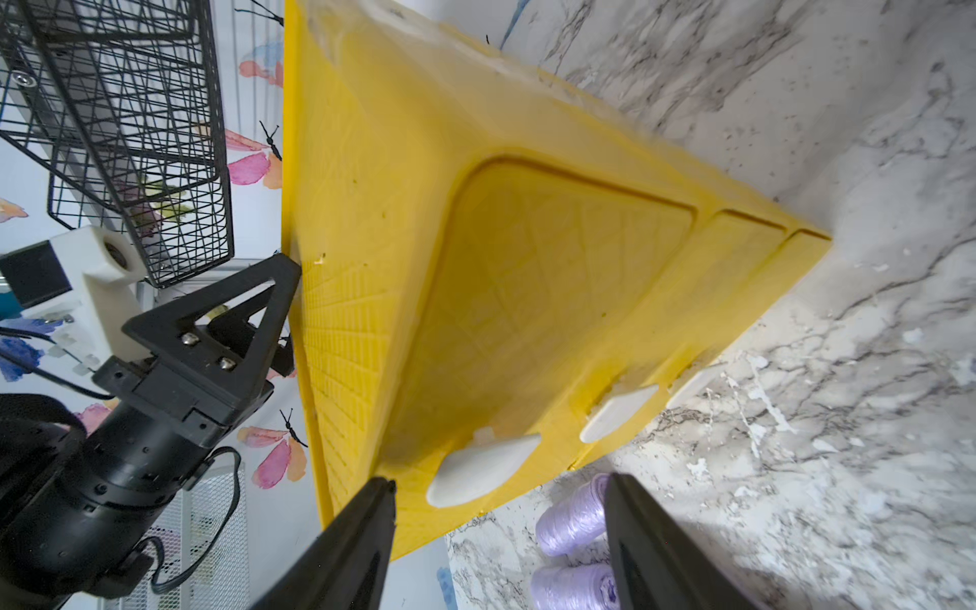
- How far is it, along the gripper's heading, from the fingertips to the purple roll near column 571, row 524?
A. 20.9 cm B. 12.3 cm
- B
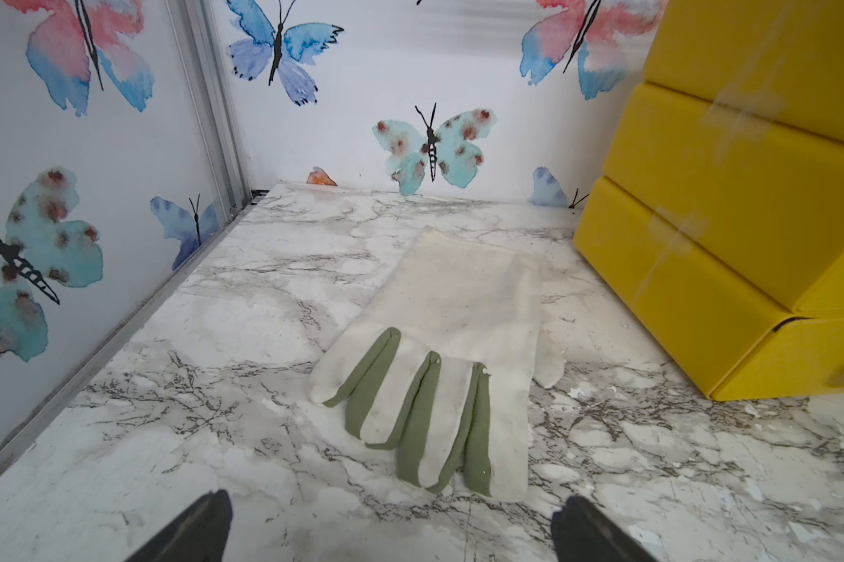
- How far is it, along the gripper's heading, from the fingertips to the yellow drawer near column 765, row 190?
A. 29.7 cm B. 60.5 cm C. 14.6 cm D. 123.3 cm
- C
